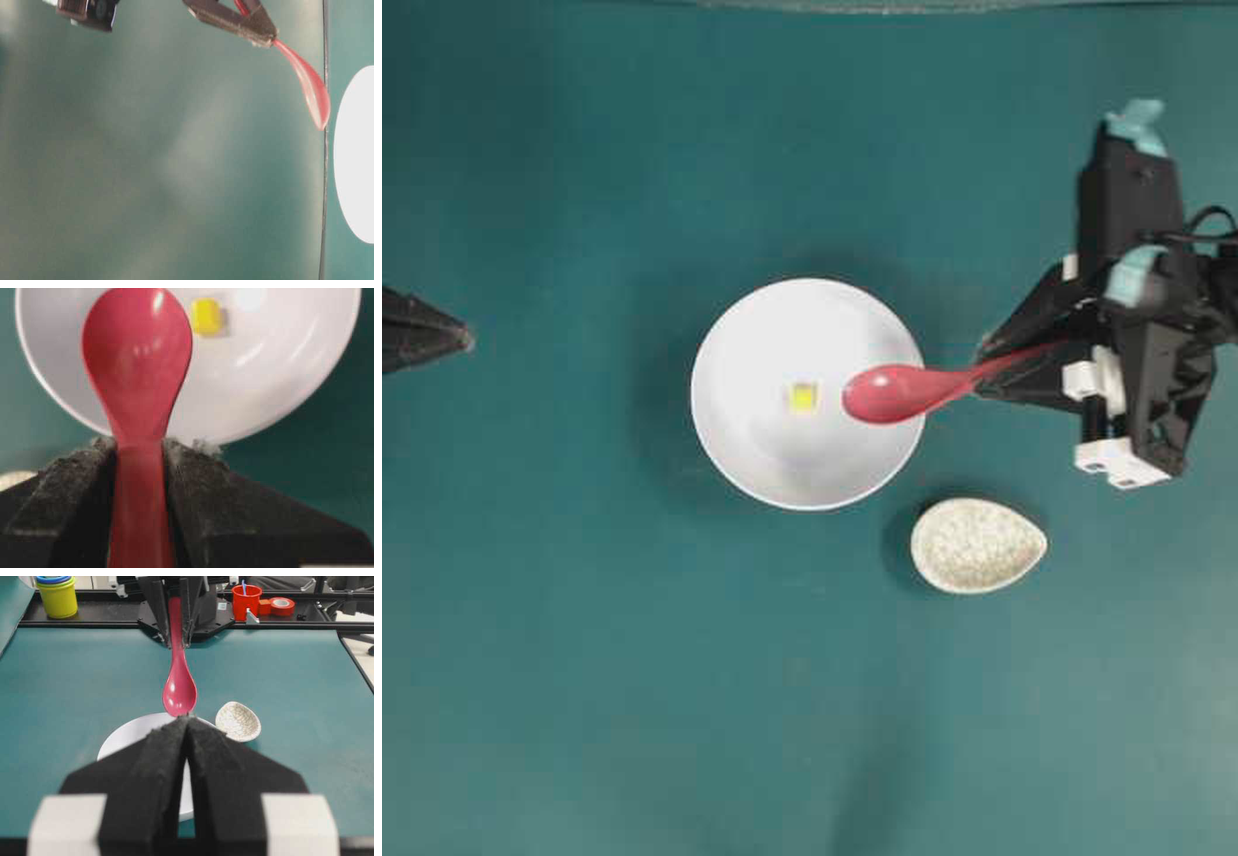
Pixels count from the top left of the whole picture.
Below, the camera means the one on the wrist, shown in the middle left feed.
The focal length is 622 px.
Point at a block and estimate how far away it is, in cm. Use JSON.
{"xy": [208, 315], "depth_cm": 31.9}
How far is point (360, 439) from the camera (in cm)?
31.2
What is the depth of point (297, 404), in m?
0.25
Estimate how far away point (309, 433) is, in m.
0.32
